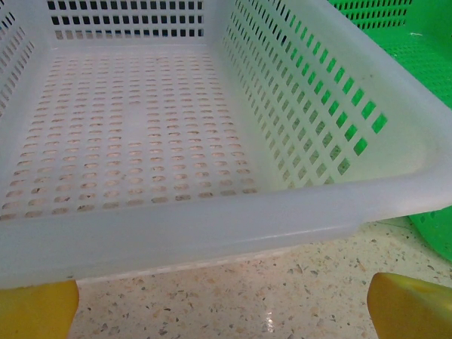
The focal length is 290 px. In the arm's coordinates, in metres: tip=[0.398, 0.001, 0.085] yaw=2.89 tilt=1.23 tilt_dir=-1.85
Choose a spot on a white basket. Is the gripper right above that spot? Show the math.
White basket: pixel (127, 112)
Spot straight below the gripper: (221, 288)
Error right in the image ≈ -0.079 m
Error up in the image ≈ 0.181 m
Image right, in the arm's axes = (cos(yaw), sin(yaw)) = (cos(2.89), sin(2.89)) = (-0.969, 0.249)
Image up, in the arm's axes = (-sin(yaw), cos(yaw)) = (-0.249, -0.969)
Move = error right × image right + error up × image up = -0.079 × (-0.969, 0.249) + 0.181 × (-0.249, -0.969) = (0.031, -0.195) m
Goal = tip + move = (0.398, 0.001) + (0.031, -0.195) = (0.429, -0.194) m
Distance to move = √(0.031² + (-0.195)²) = 0.197 m
Lined up (within 0.02 m)? 0.197 ≥ 0.02, so no
